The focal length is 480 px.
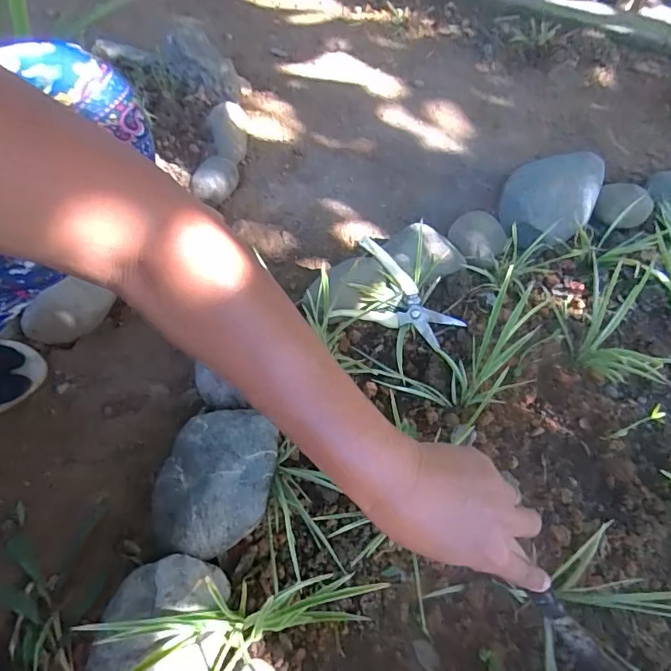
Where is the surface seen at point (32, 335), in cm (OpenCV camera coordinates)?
(-39.8, 0.0, 63.7)

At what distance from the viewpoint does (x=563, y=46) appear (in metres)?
1.04

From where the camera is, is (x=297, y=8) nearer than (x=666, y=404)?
No

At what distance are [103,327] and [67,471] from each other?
20.1 cm

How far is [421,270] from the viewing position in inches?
24.82

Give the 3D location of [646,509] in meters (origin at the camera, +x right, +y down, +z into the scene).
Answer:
(0.334, 0.186, 0.505)

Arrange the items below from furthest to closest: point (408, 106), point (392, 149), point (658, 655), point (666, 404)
point (408, 106)
point (392, 149)
point (666, 404)
point (658, 655)

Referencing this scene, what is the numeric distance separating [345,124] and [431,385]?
612 mm

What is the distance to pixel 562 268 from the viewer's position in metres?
0.68

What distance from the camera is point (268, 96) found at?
98.2 centimetres

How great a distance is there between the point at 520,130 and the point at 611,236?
0.30 metres

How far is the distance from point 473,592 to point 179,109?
33.83 inches

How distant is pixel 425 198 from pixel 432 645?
2.049 feet

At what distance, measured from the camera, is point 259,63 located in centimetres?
104.7

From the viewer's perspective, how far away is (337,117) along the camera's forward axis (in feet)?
3.14

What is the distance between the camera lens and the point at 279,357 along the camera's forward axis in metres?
0.29

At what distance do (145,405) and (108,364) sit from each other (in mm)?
85

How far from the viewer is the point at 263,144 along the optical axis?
869 millimetres

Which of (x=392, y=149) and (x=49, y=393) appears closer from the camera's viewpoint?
(x=49, y=393)

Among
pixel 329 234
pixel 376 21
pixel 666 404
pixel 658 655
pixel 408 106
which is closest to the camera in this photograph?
pixel 658 655

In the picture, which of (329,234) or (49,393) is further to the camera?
(329,234)

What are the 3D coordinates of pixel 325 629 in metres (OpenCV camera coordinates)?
(-0.009, 0.287, 0.468)

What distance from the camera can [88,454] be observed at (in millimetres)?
567
